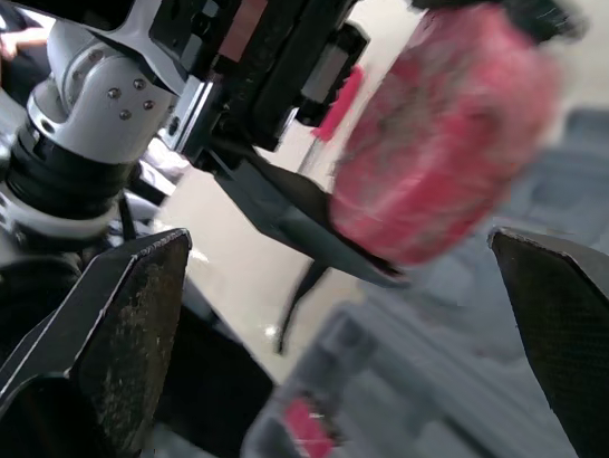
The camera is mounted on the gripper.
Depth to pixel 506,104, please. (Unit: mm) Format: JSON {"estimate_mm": 74}
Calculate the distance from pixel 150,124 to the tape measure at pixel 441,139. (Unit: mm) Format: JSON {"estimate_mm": 171}
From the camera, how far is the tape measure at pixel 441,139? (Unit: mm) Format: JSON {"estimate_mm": 78}
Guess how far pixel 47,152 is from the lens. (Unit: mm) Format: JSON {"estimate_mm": 210}
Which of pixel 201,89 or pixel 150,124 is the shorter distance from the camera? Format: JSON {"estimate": "pixel 201,89"}
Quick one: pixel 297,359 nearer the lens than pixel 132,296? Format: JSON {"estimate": false}
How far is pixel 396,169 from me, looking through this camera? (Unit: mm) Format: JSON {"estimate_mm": 89}
